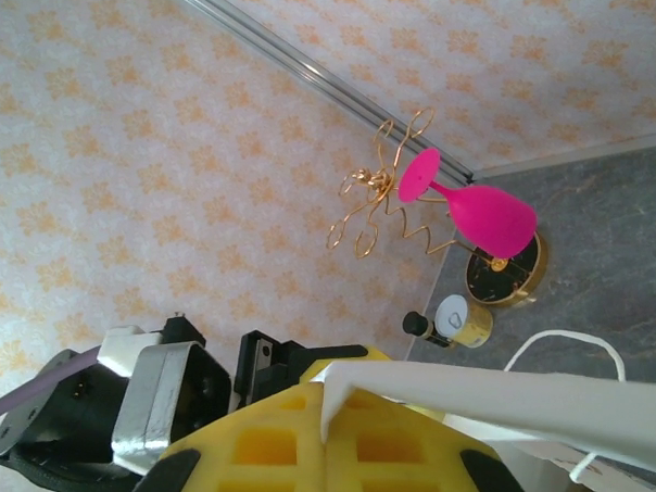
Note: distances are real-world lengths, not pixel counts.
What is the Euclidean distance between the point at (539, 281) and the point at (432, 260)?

roughly 326 mm

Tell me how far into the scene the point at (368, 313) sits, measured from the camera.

roughly 920 mm

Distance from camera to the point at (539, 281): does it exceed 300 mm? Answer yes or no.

yes

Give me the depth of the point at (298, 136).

roughly 847 mm

